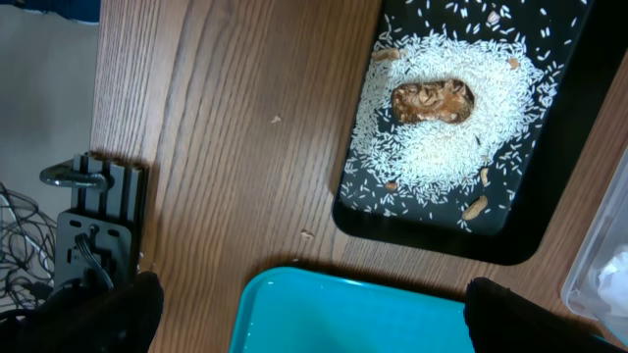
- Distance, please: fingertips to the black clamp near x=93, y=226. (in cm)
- It measures 28.5 cm.
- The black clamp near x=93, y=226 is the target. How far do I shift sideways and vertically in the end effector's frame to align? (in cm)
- The sideways and vertical offset from the gripper's axis to the black clamp near x=93, y=226 is 20.5 cm left and 9.7 cm down.
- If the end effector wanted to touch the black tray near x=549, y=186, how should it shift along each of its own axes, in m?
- In the tool frame, the offset from the fingertips to the black tray near x=549, y=186 is 0.212 m right, 0.061 m down and 0.182 m forward.
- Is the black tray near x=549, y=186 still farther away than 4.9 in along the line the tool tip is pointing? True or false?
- True.
